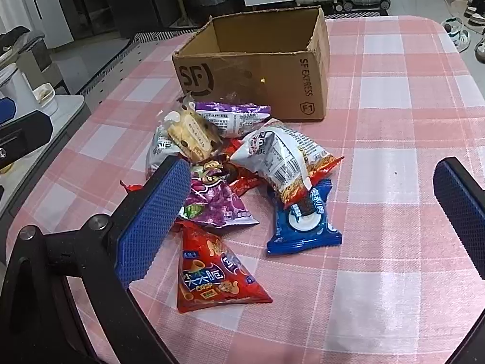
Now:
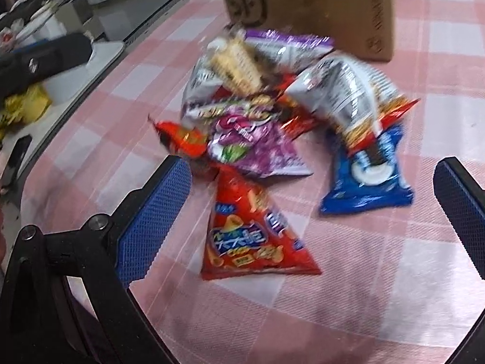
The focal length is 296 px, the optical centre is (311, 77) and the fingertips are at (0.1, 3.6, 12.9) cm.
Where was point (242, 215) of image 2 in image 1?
[203, 259]
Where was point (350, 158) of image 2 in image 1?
[286, 210]
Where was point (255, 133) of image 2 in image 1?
[208, 194]
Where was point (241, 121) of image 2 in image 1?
[196, 185]
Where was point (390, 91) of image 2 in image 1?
[317, 153]
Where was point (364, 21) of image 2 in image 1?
[297, 89]
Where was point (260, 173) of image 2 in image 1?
[215, 225]
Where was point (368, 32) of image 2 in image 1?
[301, 98]
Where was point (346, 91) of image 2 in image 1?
[278, 157]
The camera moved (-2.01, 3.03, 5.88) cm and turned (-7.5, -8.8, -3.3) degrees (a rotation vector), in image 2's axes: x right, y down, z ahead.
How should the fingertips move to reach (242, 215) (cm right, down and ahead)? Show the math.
Same point in image 1: (203, 259)
Lens distortion: too large to triangulate
Depth by eye ≈ 17.8 cm
Right of the camera ≈ -4.6 cm
Down from the camera ≈ 9.2 cm
From the fingertips = (right, down, depth) - fingertips = (-4.6, 9.2, 17.8) - (0.1, 3.6, 12.9) = (-4.7, 5.6, 4.9) cm
Would the fingertips close on that exact spot? no
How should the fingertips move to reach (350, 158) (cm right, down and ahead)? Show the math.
Same point in image 1: (286, 210)
Lens distortion: too large to triangulate
Depth by eye ≈ 23.8 cm
Right of the camera ≈ 3.2 cm
Down from the camera ≈ 6.7 cm
From the fingertips = (right, down, depth) - fingertips = (3.2, 6.7, 23.8) - (0.1, 3.6, 12.9) = (3.1, 3.1, 10.9) cm
Would the fingertips close on that exact spot? no
